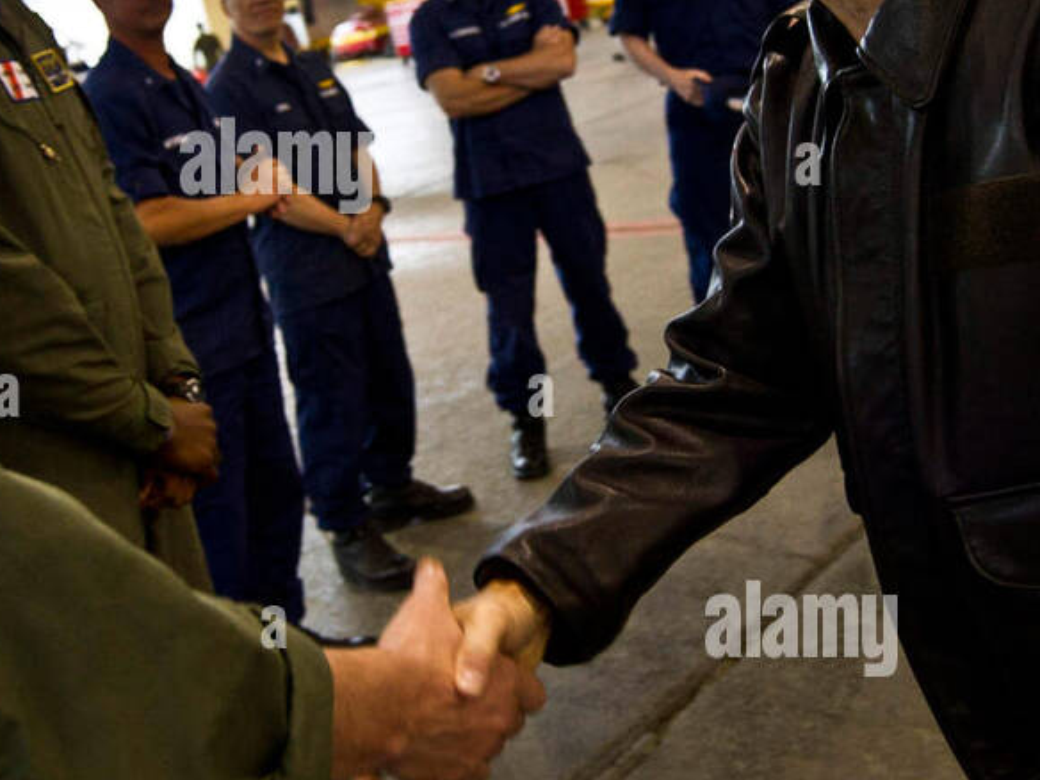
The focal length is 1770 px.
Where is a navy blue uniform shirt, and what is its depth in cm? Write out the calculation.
Location: (175, 171)
Edges: (120, 43), (243, 364)
Size in pixels = √((243 − 120)² + (364 − 43)²) = 344 px
Actual size ≈ 85.9 cm
Depth = focal length × actual size ÷ size in pixels = 1770 × 85.9 ÷ 344 = 442.0 cm
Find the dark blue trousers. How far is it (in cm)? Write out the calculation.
Location: (251, 490)
Edges: (246, 364), (259, 604)
Size in pixels = √((259 − 246)² + (604 − 364)²) = 240 px
Actual size ≈ 56.0 cm
Depth = focal length × actual size ÷ size in pixels = 1770 × 56.0 ÷ 240 = 413.0 cm
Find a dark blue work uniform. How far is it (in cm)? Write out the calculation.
Location: (214, 330)
Edges: (127, 48), (289, 618)
Size in pixels = √((289 − 127)² + (618 − 48)²) = 593 px
Actual size ≈ 142.6 cm
Depth = focal length × actual size ÷ size in pixels = 1770 × 142.6 ÷ 593 = 425.6 cm
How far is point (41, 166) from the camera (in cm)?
328.5
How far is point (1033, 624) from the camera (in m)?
1.950
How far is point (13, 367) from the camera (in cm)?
309.4
